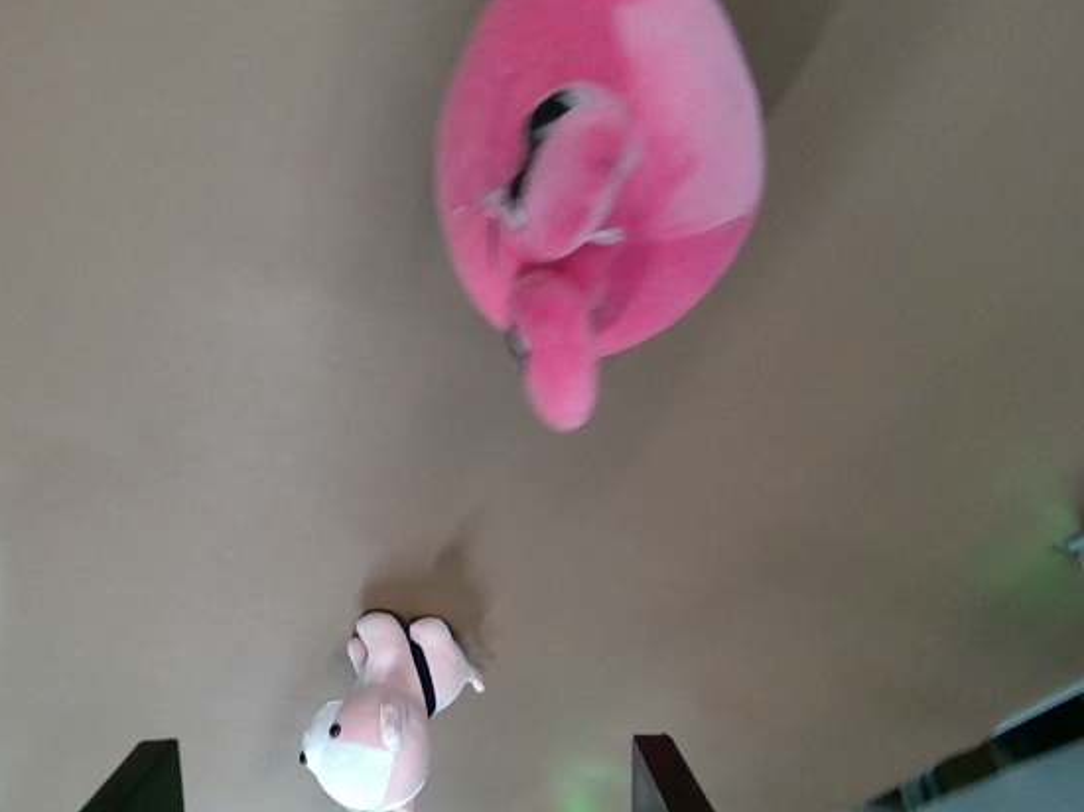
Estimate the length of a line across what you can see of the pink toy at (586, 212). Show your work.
Actual size ≈ 14.1 cm
Opposite edges: (440, 212), (755, 212)
Apparent size = 755 - 440 = 315 px
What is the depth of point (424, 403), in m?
0.56
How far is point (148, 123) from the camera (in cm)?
42.4
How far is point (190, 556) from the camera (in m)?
0.70
